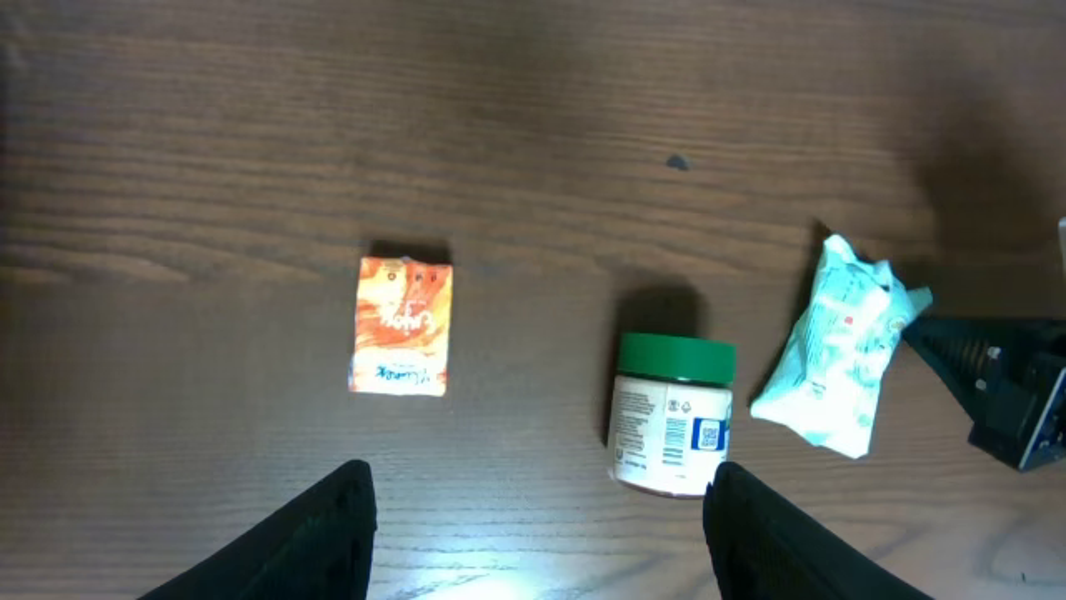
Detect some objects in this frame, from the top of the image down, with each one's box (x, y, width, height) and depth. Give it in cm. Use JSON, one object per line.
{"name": "orange snack packet", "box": [348, 257, 105, 140], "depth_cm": 29.9}
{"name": "white jar with green lid", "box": [608, 333, 128, 164], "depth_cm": 28.3}

